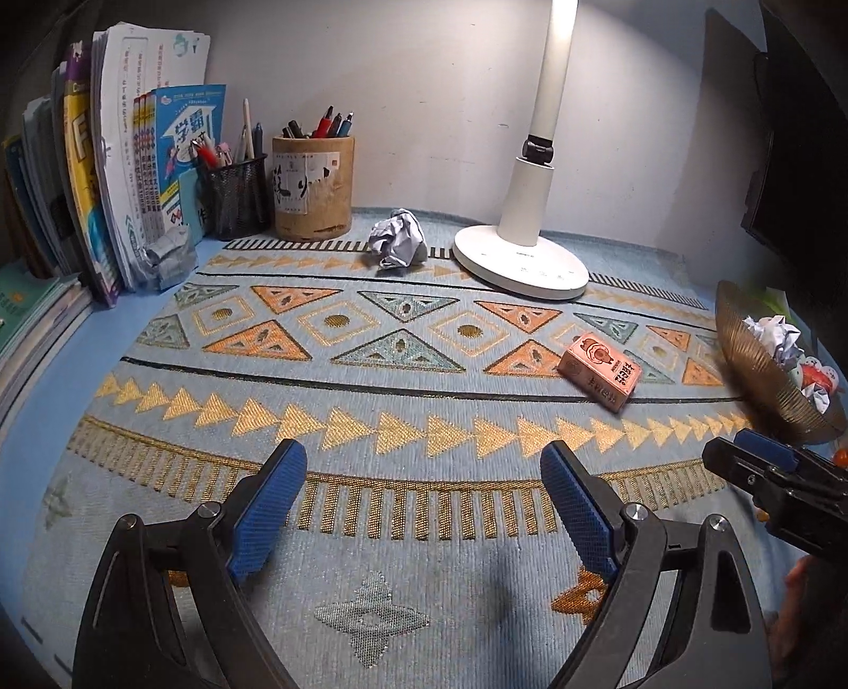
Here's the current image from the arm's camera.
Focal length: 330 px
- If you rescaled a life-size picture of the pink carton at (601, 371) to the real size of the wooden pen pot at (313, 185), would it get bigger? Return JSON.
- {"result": "yes"}
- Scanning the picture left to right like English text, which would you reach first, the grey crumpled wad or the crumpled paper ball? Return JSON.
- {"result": "the grey crumpled wad"}
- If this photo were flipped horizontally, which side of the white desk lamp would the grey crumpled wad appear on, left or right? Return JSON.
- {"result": "right"}
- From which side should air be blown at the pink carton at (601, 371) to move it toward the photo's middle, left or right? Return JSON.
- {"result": "right"}
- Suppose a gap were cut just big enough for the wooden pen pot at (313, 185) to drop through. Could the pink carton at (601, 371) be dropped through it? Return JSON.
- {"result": "yes"}
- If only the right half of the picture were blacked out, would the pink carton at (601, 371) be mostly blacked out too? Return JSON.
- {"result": "yes"}
